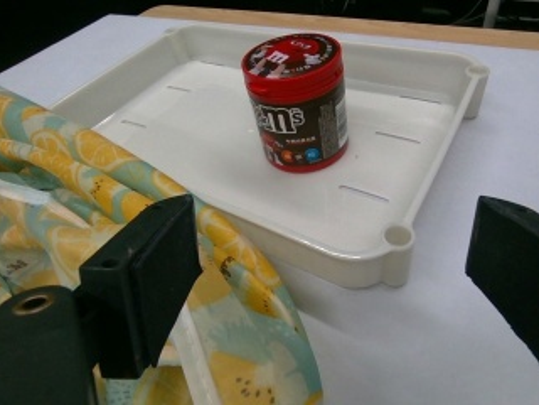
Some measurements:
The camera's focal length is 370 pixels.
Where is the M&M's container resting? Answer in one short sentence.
It is resting in the white tray.
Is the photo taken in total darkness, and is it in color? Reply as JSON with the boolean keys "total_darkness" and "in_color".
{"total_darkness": false, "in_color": true}
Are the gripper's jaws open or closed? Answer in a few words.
Open, spread apart
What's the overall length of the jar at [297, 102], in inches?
Roughly 3.6 inches.
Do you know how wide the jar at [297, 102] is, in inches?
Roughly 2.3 inches.
